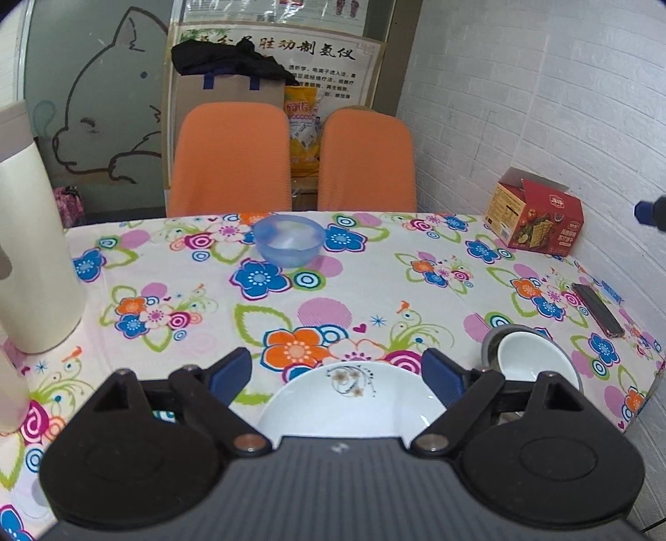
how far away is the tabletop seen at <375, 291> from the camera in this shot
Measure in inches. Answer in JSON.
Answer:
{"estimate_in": 16.4}
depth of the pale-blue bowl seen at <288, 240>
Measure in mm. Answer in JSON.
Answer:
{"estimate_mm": 458}
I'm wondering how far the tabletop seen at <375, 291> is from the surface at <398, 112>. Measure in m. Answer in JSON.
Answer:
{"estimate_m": 1.284}
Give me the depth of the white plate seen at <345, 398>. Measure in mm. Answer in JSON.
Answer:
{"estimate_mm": 246}
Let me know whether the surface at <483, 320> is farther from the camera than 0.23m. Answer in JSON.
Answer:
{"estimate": true}
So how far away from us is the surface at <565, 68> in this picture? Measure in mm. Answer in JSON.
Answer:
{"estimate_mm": 548}
